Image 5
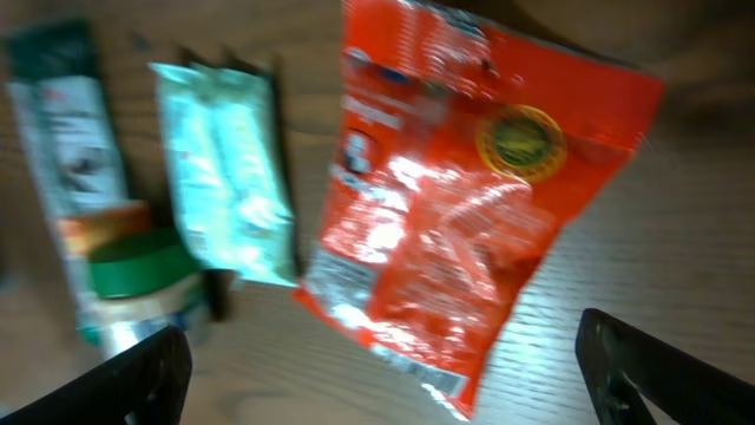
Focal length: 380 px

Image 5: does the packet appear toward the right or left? left
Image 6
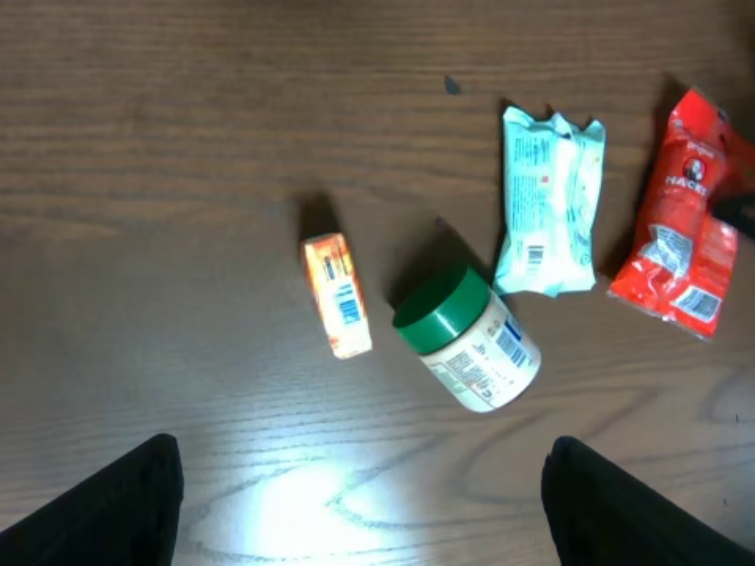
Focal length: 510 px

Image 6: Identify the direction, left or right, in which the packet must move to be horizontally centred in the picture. left
